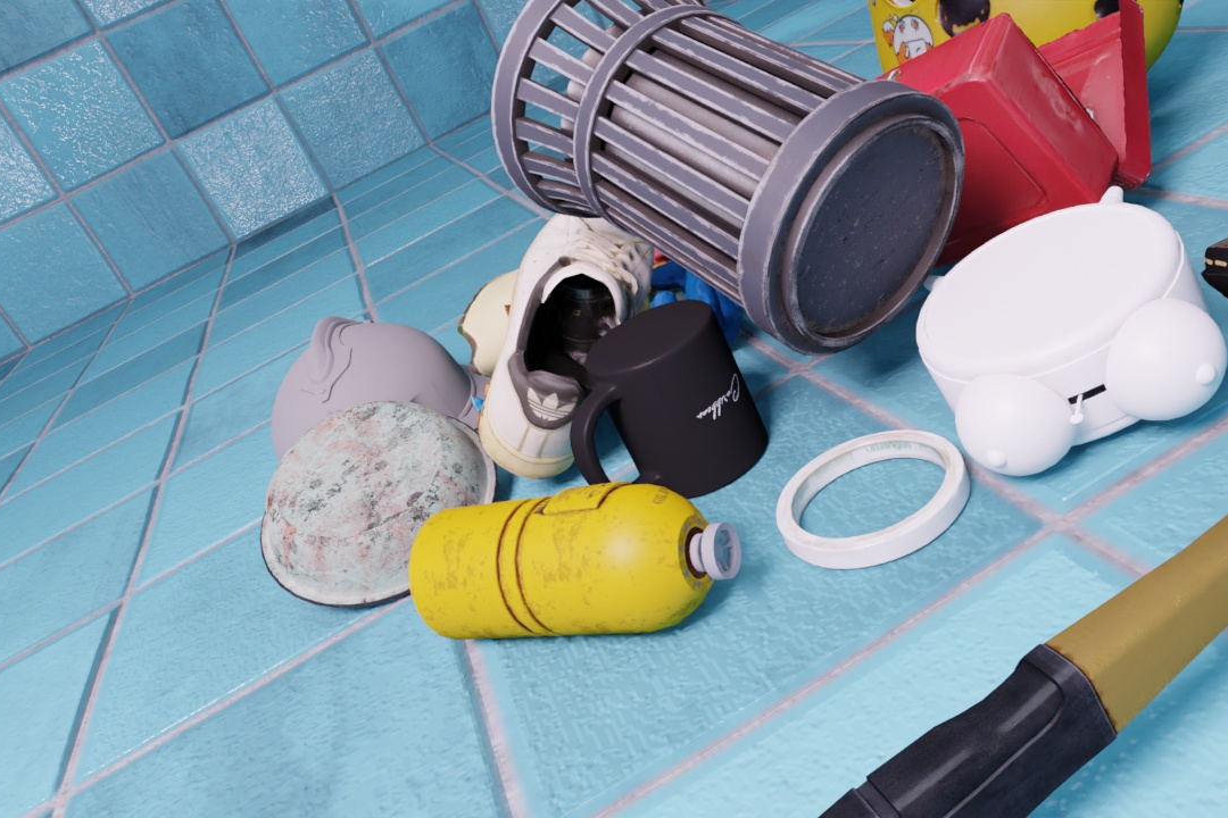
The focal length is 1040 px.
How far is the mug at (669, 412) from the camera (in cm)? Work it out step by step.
Endpoints: (570, 433), (768, 433)
True size ≈ 11.1 cm
Apparent size = 768 − 570 = 198 px
Depth = focal length × true size / apparent size = 1040 × 11.1 / 198 = 58.3 cm
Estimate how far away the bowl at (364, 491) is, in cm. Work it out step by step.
Endpoints: (266, 497), (494, 497)
True size ≈ 14.5 cm
Apparent size = 494 − 266 = 228 px
Depth = focal length × true size / apparent size = 1040 × 14.5 / 228 = 66.1 cm
